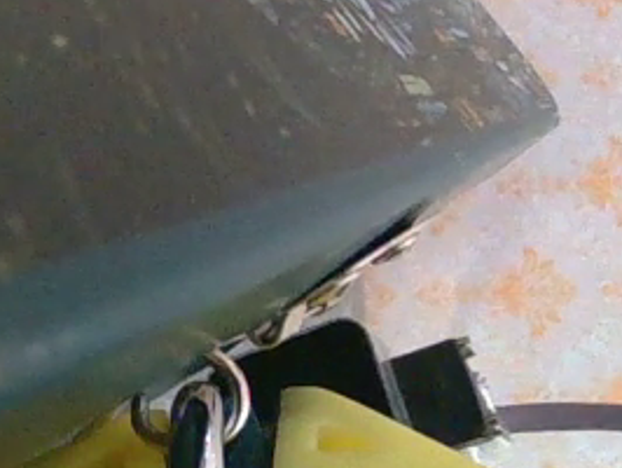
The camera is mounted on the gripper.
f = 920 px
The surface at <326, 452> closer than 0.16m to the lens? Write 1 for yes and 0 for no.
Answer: 1
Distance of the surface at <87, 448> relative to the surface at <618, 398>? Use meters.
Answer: 0.618m
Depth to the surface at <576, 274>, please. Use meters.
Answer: 0.655m
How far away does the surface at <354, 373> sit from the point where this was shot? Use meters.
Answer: 0.219m
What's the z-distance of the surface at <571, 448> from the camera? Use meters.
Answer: 0.659m
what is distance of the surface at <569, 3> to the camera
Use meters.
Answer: 0.652m
